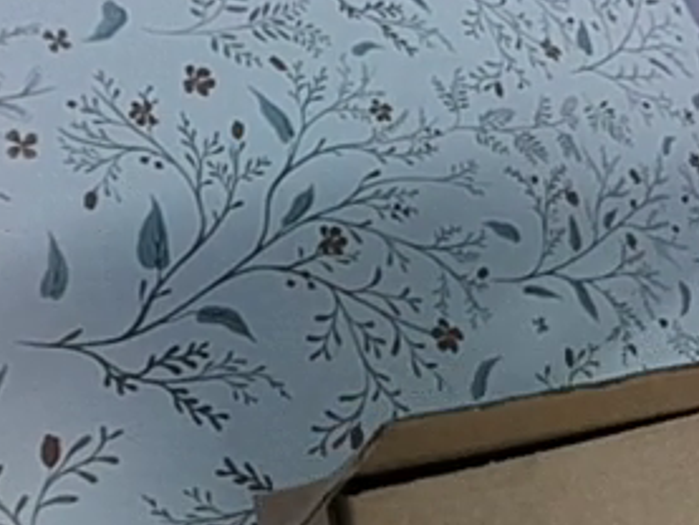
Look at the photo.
(1) distance camera the spot at pixel (536,36)
Solution: 0.559 metres
(2) Which sits closer to the camera, the spot at pixel (286,377) or the spot at pixel (566,203), in this frame?
Solution: The spot at pixel (286,377)
(3) In three-dimensional space, how far apart are the spot at pixel (536,36) and the spot at pixel (440,230)?
Solution: 0.199 metres
(4) Depth to the spot at pixel (632,31), please.
Solution: 0.646 metres
(5) Which one is farther, camera-wise: the spot at pixel (152,374) or the spot at pixel (440,230)?
Solution: The spot at pixel (440,230)
(6) Determine whether the spot at pixel (296,193) is positioned at a distance of less than 0.2 metres from the camera. True or false?
Solution: False
